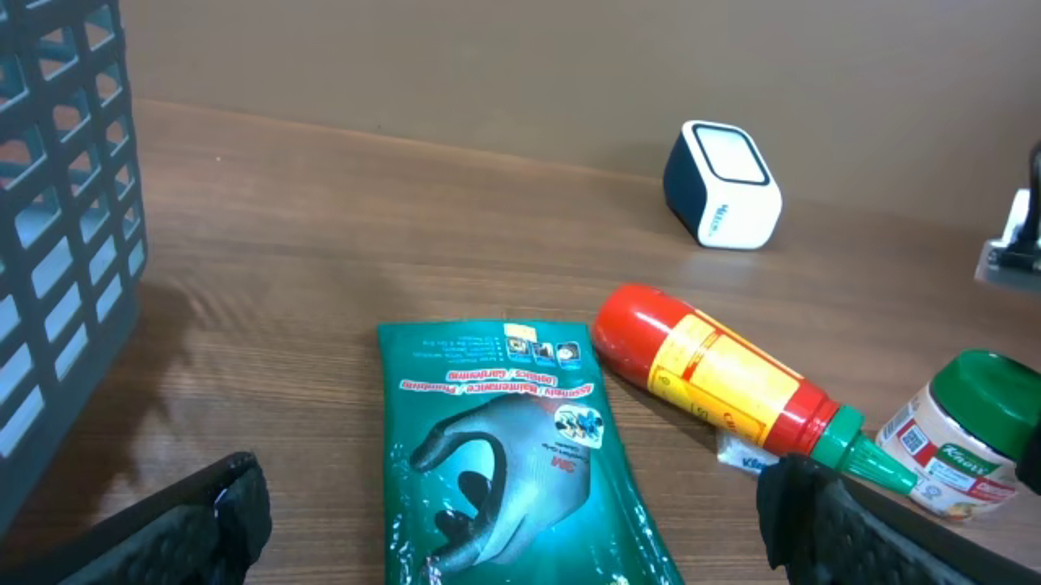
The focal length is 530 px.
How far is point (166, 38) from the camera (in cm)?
51.0
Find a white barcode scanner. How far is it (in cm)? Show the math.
Position in the image: (721, 186)
Opposite edges: (663, 179), (780, 192)
Size in the image = √((780 - 663)² + (192 - 179)²) = 118 px
Physical size ≈ 11.9 cm
Distance = focal length · physical size / size in the image = 530 · 11.9 / 118 = 53.4 cm
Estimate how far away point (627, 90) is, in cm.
58.1
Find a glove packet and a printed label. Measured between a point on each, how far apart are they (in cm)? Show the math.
Glove packet: pixel (514, 509), depth ≈ 24.4 cm
Printed label: pixel (713, 376), depth ≈ 29.7 cm
Offset in the image plane ≈ 12.3 cm
Depth offset = 29.7 - 24.4 = 5.3 cm
Distance = √(offset in the image plane² + depth offset²) = √(12.3² + 5.3²) = 13.4 cm
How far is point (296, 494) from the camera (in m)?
0.25
